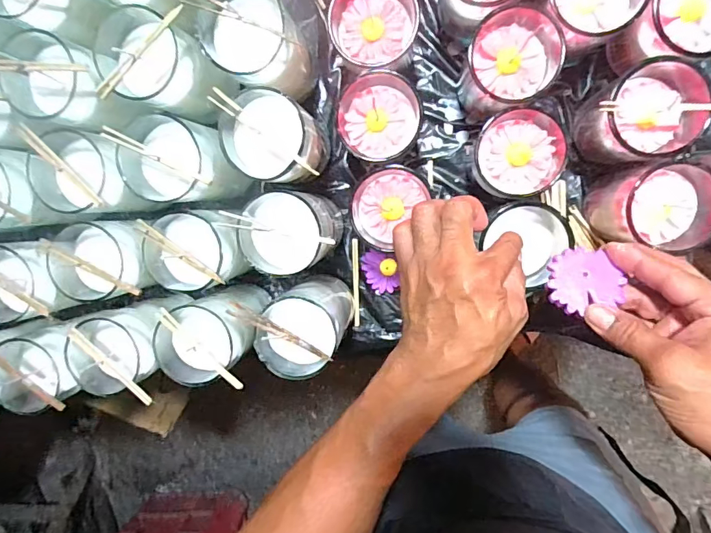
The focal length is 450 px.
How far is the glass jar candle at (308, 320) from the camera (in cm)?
41.2
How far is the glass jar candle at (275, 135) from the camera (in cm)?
39.8
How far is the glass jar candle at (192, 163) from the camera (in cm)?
41.2
